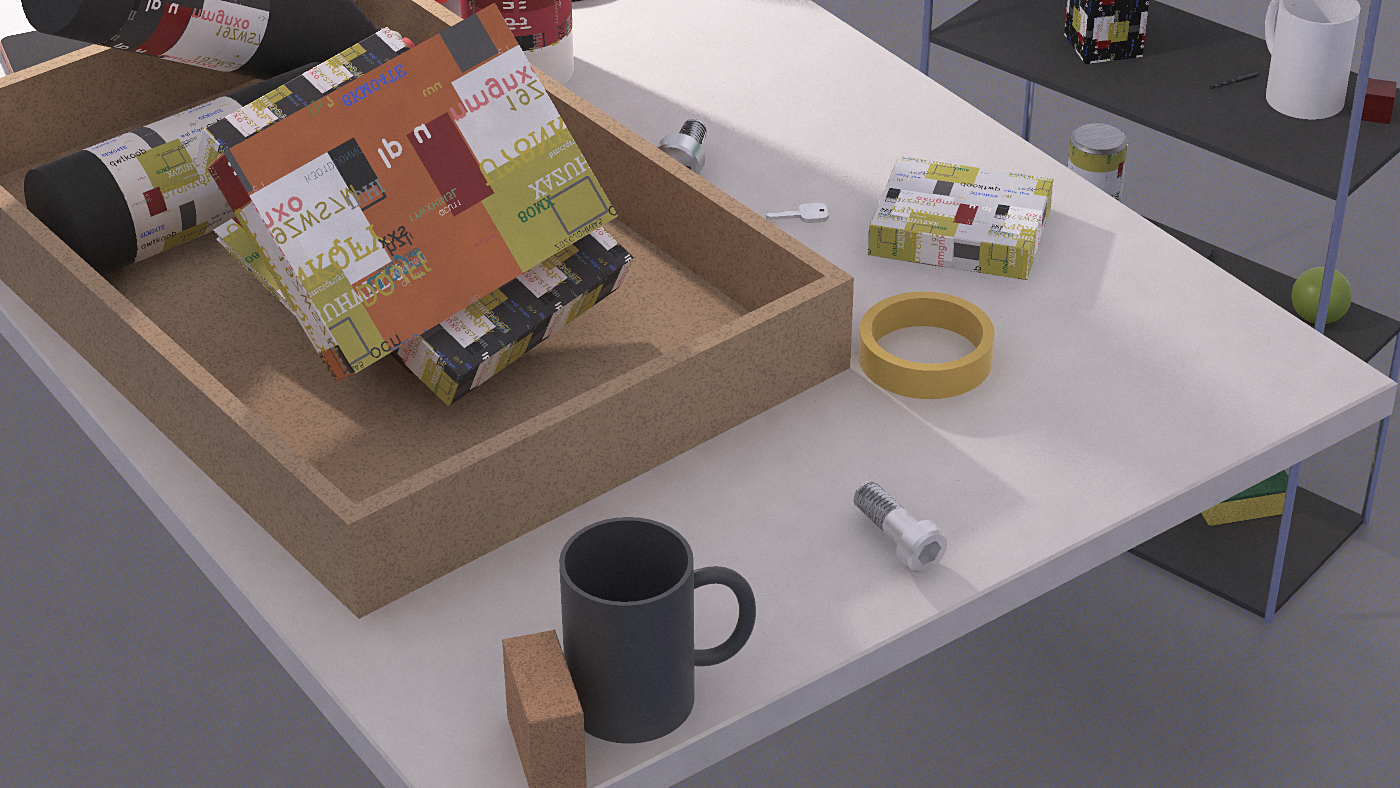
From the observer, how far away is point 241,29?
74.81 inches

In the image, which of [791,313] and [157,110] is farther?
[157,110]

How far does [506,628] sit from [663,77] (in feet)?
2.153

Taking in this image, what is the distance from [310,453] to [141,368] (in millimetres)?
125

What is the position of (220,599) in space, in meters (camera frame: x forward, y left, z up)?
(3.006, 0.553, -0.237)

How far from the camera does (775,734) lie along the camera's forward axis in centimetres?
282.9

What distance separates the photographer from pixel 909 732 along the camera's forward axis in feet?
9.288

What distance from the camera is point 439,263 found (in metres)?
1.695

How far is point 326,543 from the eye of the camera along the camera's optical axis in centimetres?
157.5

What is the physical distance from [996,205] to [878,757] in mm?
1051

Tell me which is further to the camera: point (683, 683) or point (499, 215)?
point (499, 215)

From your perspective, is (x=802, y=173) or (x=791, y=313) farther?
(x=802, y=173)

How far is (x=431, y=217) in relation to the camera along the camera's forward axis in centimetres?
169.5

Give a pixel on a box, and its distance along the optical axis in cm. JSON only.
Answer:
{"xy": [544, 711], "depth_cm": 142.9}

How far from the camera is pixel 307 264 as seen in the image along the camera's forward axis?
1.663 metres

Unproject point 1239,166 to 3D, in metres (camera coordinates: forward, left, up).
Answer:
(3.733, -0.773, 0.326)

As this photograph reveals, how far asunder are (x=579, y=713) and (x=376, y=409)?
15.14 inches

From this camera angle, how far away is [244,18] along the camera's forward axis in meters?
1.898
